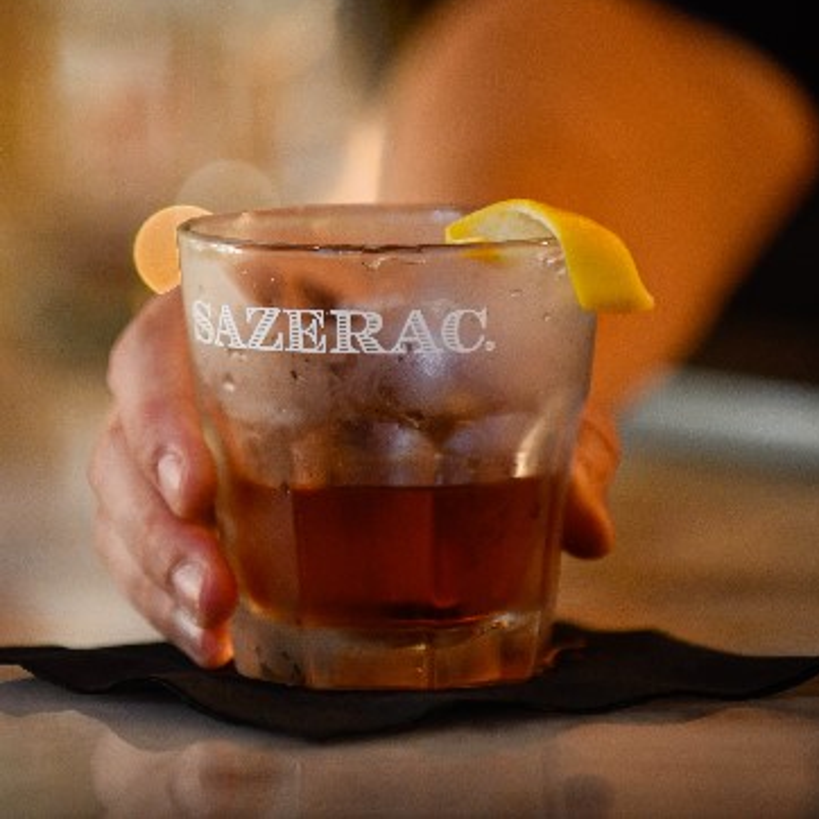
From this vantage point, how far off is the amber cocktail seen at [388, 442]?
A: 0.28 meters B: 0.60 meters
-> B
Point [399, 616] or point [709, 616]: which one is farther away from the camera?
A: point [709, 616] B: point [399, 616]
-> A
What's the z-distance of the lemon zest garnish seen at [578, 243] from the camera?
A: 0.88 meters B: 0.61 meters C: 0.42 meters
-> B
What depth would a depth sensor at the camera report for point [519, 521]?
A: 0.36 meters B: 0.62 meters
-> B
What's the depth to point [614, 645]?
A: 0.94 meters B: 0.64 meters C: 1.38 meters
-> B
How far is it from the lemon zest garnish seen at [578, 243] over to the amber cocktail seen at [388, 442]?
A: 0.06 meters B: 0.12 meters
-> A
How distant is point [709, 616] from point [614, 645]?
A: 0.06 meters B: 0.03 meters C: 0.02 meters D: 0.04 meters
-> A
